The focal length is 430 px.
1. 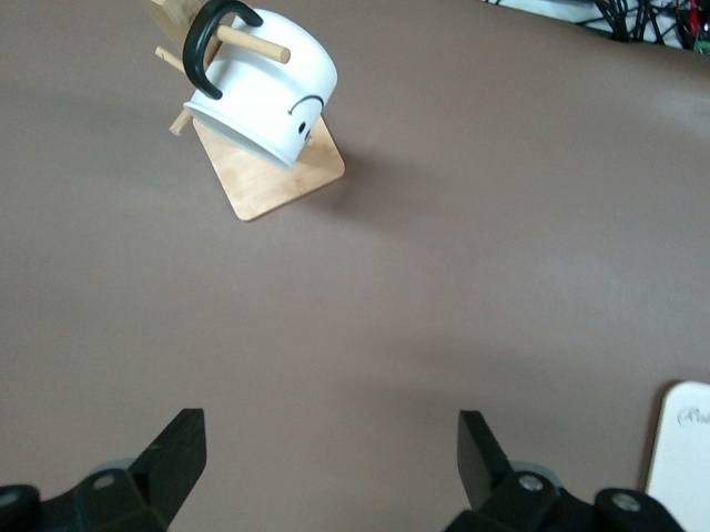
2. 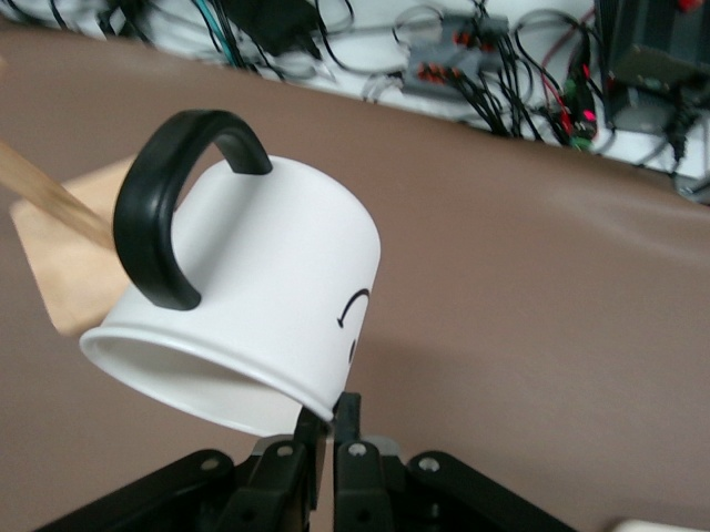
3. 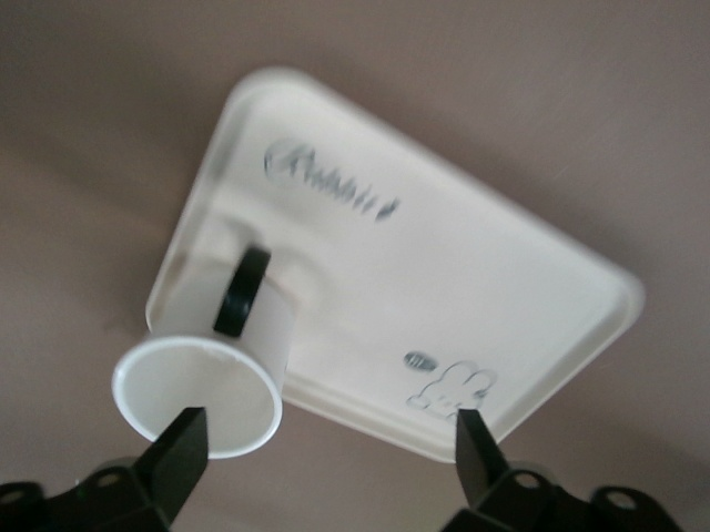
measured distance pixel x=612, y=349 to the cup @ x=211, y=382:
30.4 cm.
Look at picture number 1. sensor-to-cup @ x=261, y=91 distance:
29.7 cm.
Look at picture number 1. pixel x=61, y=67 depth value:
58.6 cm.
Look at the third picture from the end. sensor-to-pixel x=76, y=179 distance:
58.5 cm.
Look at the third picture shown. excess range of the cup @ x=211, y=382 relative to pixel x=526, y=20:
7.3 cm.
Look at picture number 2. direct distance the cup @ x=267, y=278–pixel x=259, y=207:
2.6 cm.
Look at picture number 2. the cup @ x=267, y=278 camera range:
13.4 cm.
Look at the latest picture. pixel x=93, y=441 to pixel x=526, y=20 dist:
46.9 cm.
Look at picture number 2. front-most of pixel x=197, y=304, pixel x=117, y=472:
Pixel x=197, y=304.
